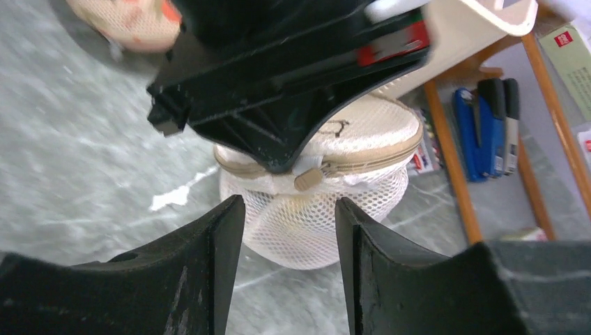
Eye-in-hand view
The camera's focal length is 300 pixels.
If this photo were mirrored horizontally, on which side of the gripper would the blue stapler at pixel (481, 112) appear, right or left? Left
Would a leftward sideways sweep of the gripper, in the camera's view, be the direction that could clip the blue stapler? No
